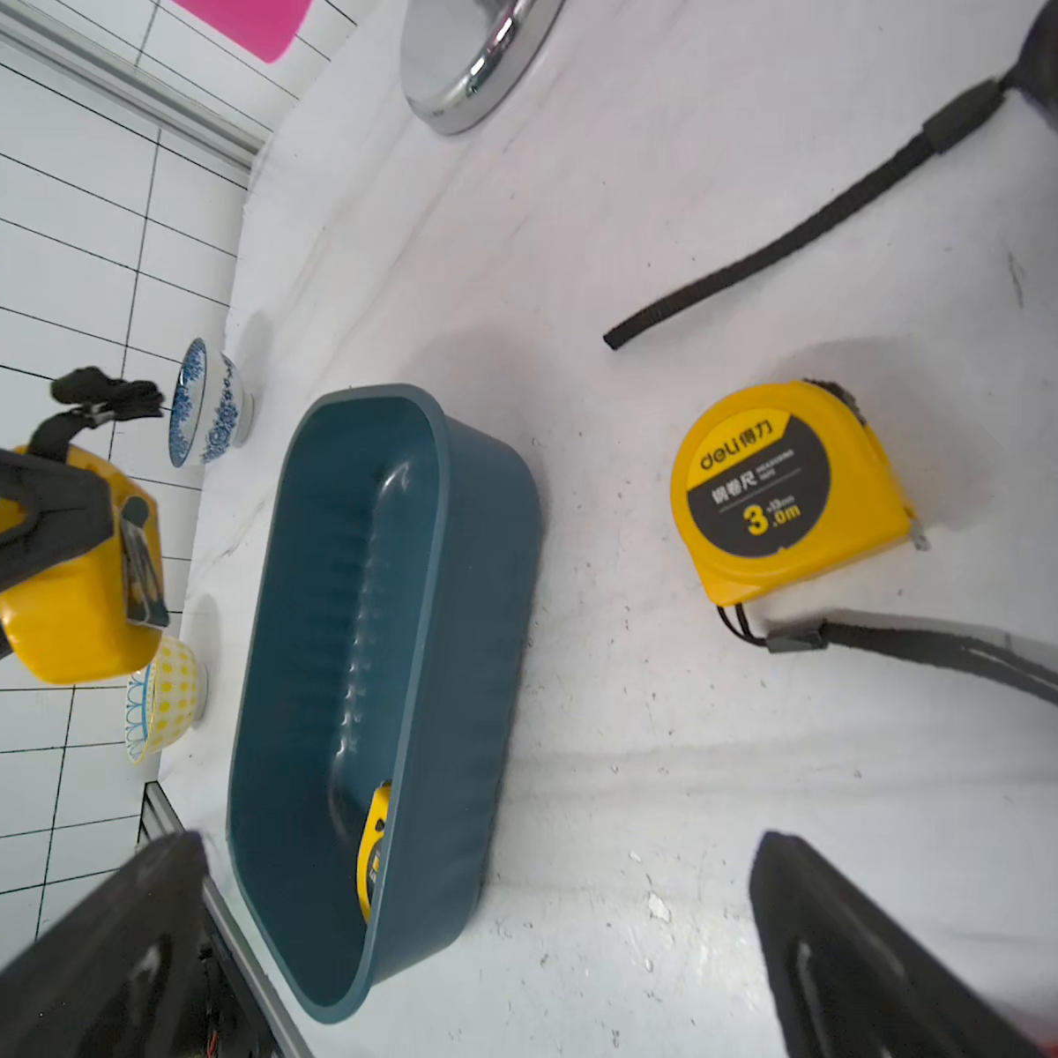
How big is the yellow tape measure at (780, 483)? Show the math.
Physical span: about 5.2 cm
Opposite edges: (743, 391), (816, 573)
Apparent span = sqrt((816 - 743)^2 + (573 - 391)^2) = 196 px
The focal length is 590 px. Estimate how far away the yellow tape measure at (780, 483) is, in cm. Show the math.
Distance from the camera = focal length * physical span / apparent span = 590 * 5.2 / 196 = 15.7 cm
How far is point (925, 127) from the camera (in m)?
0.165
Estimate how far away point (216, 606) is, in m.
0.605
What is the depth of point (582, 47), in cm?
28.7
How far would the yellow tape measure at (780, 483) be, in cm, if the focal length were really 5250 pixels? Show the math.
Distance from the camera = focal length * physical span / apparent span = 5250 * 5.2 / 196 = 139.3 cm
